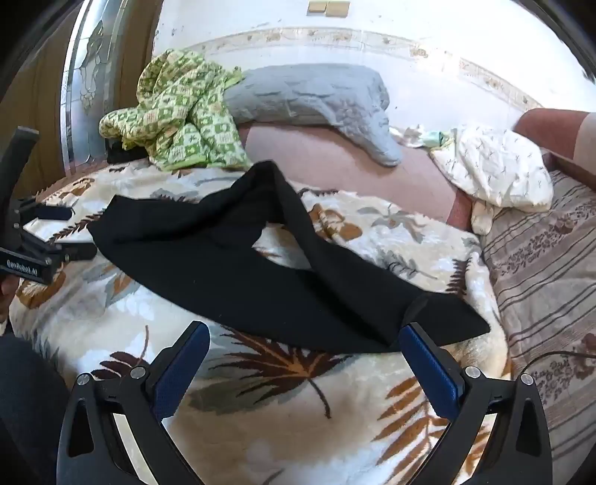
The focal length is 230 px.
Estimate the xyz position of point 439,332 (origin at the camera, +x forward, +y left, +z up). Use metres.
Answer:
(0.191, -0.135, -0.075)

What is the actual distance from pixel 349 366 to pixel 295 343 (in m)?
0.055

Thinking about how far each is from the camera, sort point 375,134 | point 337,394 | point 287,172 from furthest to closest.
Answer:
point 287,172 → point 375,134 → point 337,394

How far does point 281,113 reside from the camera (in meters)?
0.545

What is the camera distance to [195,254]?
275 millimetres

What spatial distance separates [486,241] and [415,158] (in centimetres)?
27.9

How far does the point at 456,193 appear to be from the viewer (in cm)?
49.5

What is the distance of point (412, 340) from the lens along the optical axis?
96 mm

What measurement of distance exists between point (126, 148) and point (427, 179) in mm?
964

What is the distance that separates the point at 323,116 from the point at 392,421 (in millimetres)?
617

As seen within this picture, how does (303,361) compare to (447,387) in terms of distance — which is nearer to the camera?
(447,387)

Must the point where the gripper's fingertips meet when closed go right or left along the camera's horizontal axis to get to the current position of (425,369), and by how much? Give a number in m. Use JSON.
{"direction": "right", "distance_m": 0.052}

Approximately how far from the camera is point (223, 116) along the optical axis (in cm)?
57.0

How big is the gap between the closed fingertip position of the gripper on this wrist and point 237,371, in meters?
0.096

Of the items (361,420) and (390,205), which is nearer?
(361,420)

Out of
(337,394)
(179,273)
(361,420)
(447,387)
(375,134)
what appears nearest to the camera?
(447,387)

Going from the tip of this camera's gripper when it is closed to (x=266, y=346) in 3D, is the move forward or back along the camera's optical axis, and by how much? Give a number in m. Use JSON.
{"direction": "forward", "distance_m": 0.073}

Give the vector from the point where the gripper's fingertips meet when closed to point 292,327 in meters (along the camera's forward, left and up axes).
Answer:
(0.090, 0.012, -0.032)

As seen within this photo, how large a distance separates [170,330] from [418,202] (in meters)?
0.592

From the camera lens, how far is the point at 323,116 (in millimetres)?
510

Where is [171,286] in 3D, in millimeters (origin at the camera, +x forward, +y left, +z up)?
(230, 151, -34)

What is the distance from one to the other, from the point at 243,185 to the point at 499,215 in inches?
23.27

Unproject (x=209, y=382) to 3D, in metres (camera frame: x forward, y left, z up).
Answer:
(0.159, 0.078, -0.105)

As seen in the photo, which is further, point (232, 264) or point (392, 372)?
point (232, 264)

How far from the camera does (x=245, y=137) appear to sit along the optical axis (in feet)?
2.072

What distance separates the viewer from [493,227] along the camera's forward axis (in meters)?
0.415

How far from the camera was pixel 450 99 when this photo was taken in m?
0.561
